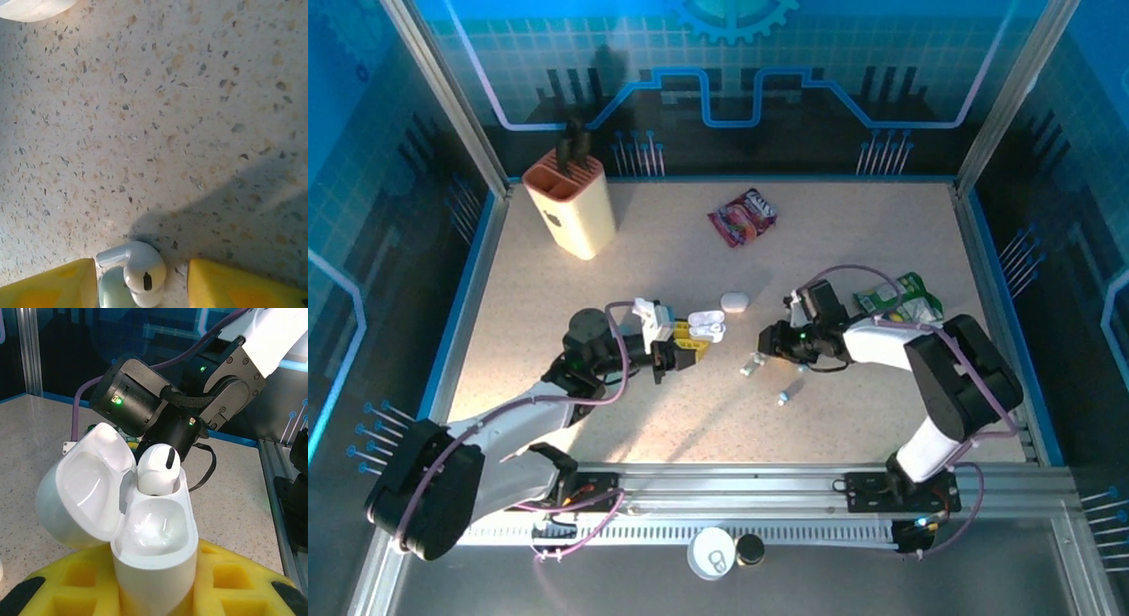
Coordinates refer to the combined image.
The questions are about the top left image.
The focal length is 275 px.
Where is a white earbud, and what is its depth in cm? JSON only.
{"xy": [143, 269], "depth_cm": 9.4}
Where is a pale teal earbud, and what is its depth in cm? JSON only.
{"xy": [114, 297], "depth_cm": 10.2}
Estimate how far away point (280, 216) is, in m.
0.074
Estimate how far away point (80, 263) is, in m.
0.085
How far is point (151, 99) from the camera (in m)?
0.094
